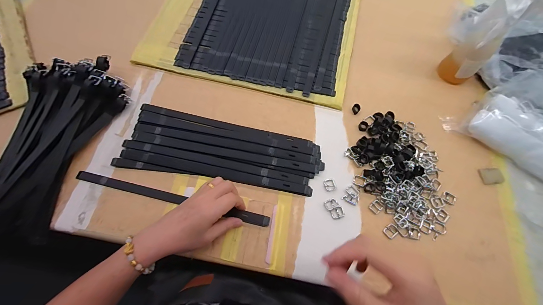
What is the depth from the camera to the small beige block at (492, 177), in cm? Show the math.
Edge pixels: (480, 177), (503, 175)
True span across the line of sight: about 4.3 cm
Span in pixels = sqrt((503 - 480)^2 + (177 - 175)^2) = 23 px
Focal length: about 230 px
Depth = focal length * true span / span in pixels = 230 * 4.3 / 23 = 43.0 cm
